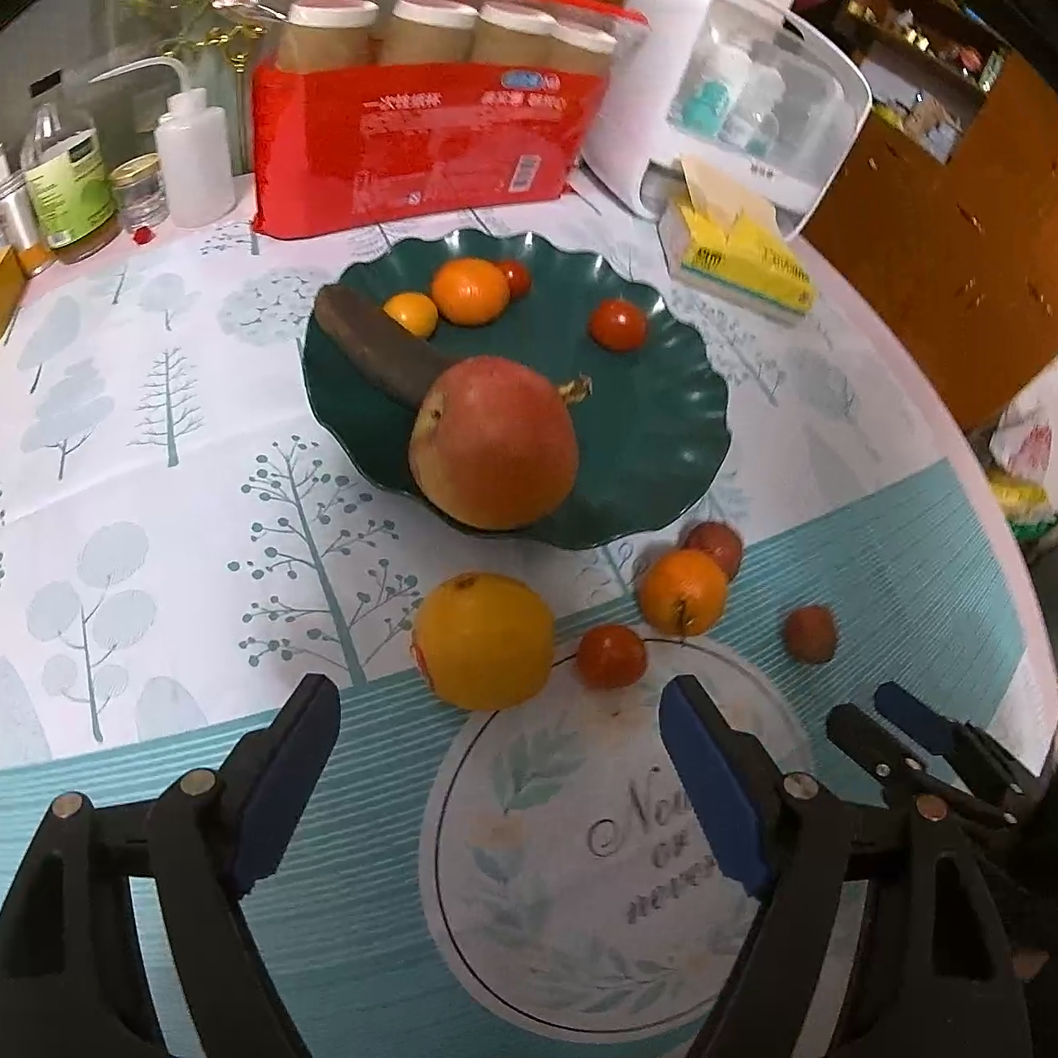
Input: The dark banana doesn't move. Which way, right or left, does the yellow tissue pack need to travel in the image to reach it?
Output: left
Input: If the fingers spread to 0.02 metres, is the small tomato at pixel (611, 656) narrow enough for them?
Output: no
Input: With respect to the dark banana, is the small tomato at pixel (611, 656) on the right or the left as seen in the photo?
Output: right
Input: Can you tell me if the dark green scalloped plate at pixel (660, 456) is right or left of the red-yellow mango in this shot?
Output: right
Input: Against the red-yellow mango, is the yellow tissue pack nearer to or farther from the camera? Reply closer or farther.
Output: farther
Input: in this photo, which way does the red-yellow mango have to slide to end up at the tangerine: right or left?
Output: right
